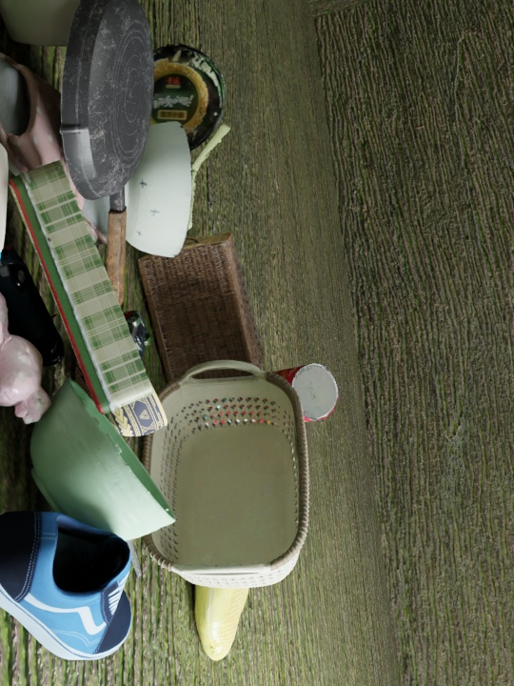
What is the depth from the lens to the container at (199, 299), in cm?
112.2
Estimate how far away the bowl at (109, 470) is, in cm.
74.4
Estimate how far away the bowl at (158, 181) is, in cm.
99.9
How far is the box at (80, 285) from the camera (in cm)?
73.5
